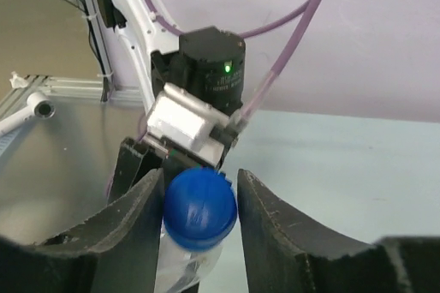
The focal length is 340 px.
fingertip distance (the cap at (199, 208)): 0.022 m
